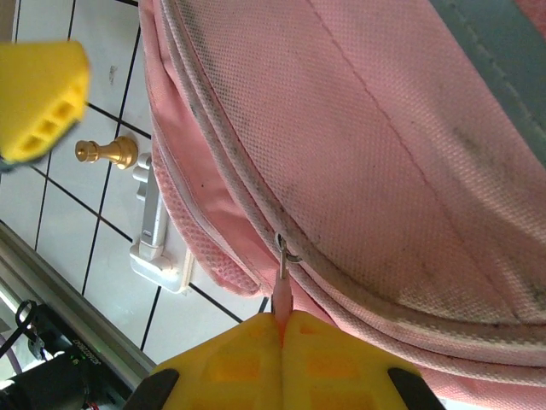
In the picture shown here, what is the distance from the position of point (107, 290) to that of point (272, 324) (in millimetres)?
321

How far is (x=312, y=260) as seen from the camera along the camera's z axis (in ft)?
0.371

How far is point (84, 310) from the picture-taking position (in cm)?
37.0

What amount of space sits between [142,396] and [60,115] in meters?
0.156

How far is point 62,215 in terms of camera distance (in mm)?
374

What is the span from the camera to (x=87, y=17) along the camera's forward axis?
1.052 feet

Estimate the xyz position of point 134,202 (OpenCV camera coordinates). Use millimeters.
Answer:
(-129, -5, 312)

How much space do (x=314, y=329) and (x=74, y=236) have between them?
0.366 metres

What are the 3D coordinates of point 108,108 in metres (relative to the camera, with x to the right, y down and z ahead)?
(-0.155, -0.095, 0.317)

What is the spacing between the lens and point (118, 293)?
13.36 inches

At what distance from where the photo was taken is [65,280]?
38.4 cm

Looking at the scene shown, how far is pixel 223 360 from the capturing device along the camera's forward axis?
68 millimetres

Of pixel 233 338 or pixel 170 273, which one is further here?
pixel 170 273

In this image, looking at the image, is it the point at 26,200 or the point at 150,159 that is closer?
the point at 150,159

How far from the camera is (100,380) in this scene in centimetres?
36.0

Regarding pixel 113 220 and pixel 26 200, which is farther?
pixel 26 200

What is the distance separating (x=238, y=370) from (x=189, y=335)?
10.00 inches
